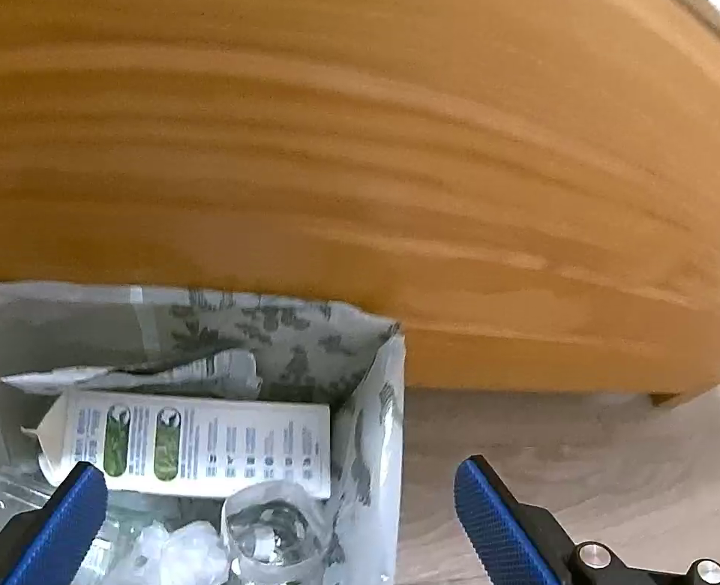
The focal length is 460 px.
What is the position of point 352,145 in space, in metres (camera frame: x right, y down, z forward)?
(-0.002, -0.055, 0.166)

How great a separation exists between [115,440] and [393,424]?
0.595 ft

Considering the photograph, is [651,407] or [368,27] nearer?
[368,27]

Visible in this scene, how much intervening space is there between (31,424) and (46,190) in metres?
0.192

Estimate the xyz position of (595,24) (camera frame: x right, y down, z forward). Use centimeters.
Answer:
(8.6, -9.3, 12.6)

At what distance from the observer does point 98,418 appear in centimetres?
26.2

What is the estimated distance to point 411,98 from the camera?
151 millimetres

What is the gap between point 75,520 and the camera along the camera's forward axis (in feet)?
0.249

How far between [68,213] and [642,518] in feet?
2.198

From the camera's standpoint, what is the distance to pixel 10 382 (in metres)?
0.185

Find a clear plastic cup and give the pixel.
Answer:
[271,535]

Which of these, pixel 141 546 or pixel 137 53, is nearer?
pixel 137 53

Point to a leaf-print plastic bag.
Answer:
(361, 361)

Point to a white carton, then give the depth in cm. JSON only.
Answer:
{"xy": [211, 442], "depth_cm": 27.9}

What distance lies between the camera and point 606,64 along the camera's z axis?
0.139m

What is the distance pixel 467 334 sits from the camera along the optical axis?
0.304m

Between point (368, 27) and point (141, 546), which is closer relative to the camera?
point (368, 27)

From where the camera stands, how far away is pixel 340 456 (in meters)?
0.289

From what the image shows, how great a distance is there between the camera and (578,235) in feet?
0.729

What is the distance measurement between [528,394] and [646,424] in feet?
0.797
